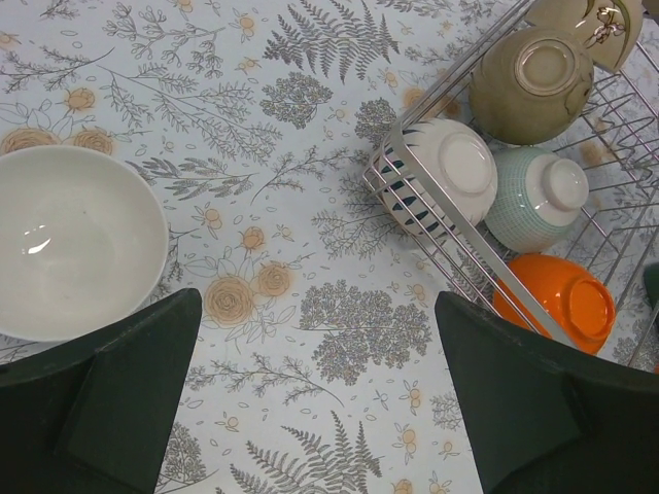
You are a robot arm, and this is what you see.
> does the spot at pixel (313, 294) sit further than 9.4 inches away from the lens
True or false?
True.
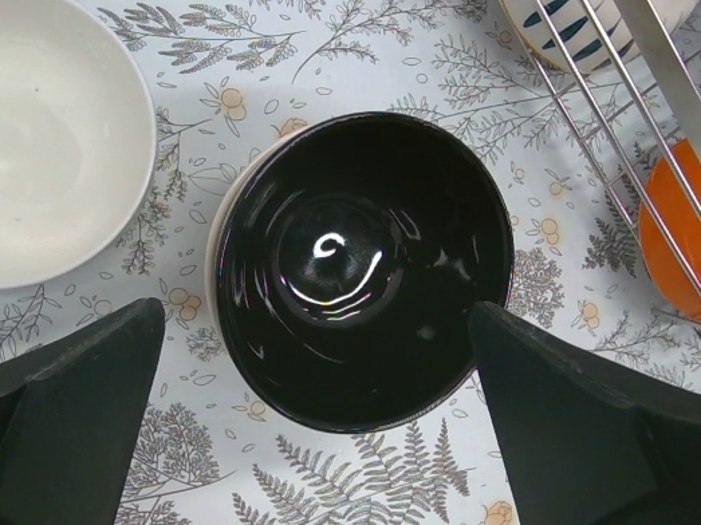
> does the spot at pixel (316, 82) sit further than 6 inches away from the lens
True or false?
True.
